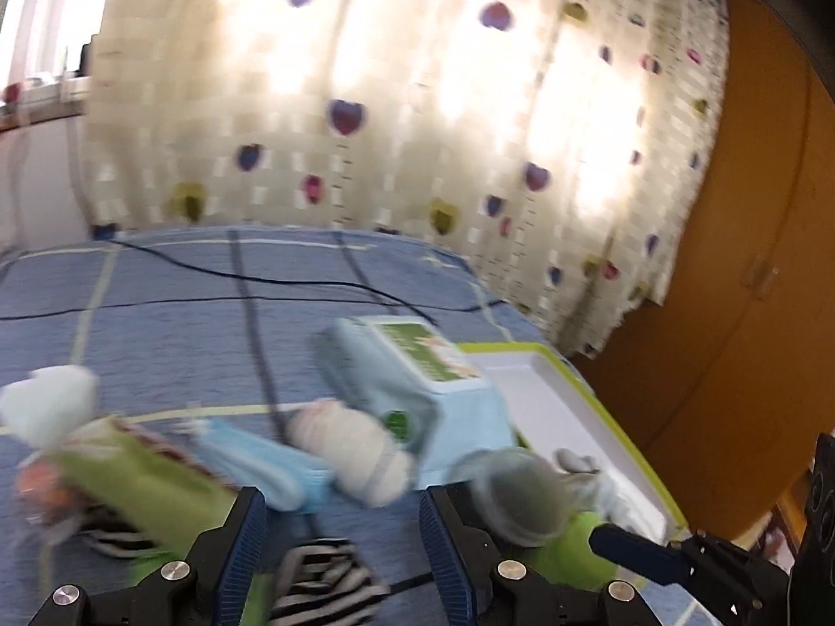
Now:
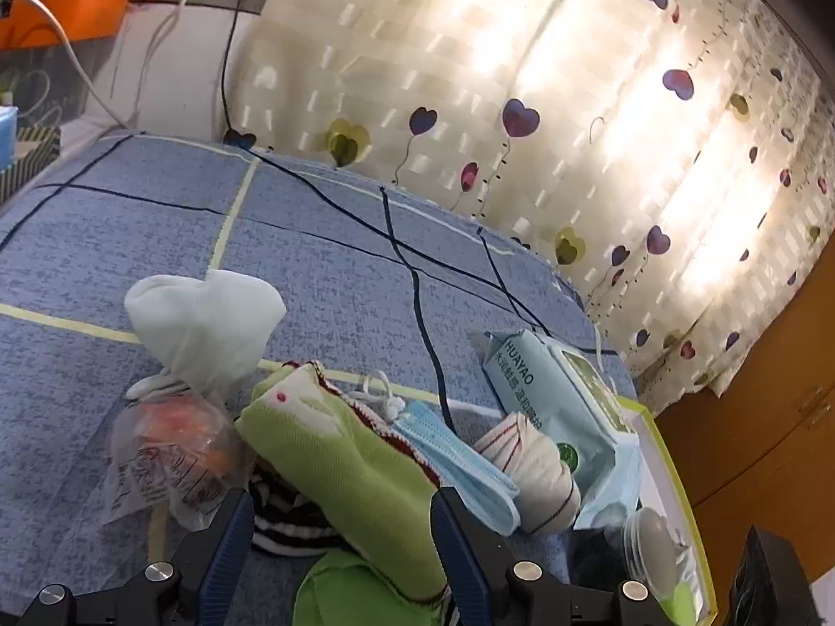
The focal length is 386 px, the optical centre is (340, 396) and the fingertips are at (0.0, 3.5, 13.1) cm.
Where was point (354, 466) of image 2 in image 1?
[130, 478]
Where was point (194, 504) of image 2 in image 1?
[52, 527]
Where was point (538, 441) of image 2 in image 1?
[342, 419]
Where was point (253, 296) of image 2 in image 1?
[64, 380]
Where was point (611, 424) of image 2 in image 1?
[431, 377]
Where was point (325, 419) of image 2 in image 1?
[107, 451]
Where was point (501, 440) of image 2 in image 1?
[301, 428]
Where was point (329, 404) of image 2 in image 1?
[116, 439]
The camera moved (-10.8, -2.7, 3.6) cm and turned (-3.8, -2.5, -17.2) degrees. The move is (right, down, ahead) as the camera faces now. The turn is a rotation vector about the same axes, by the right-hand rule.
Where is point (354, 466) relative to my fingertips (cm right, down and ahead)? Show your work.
In image 1: (130, 478)
Lens distortion: too large to triangulate
Depth ≈ 13.8 cm
Right of the camera = (x − centre x) × depth / focal length = (354 − 340) × 13.8 / 386 = 0.5 cm
Down from the camera = (y − centre y) × depth / focal length = (466 − 396) × 13.8 / 386 = 2.5 cm
From the fingertips = (right, down, depth) − fingertips = (0.5, 2.5, 13.8) − (0.0, 3.5, 13.1) = (0.5, -1.0, 0.7) cm
Is that point where the fingertips would close? maybe
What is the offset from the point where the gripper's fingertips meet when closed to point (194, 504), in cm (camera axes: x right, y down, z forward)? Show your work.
In image 1: (52, 527)
Lens distortion: too large to triangulate
Depth ≈ 12.5 cm
Right of the camera ≈ -5.1 cm
Down from the camera ≈ 3.8 cm
From the fingertips = (right, down, depth) − fingertips = (-5.1, 3.8, 12.5) − (0.0, 3.5, 13.1) = (-5.1, 0.3, -0.6) cm
Is that point where the fingertips would close? no
